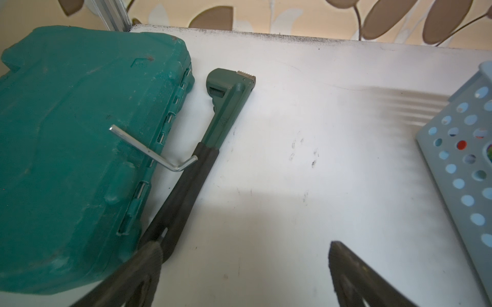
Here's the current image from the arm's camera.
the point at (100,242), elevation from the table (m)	0.040
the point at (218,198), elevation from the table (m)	0.000
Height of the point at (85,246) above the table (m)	0.048
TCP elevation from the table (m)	0.055
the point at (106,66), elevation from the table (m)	0.057
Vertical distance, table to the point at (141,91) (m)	0.055
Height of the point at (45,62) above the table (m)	0.057
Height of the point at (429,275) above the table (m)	0.000
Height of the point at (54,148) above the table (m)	0.056
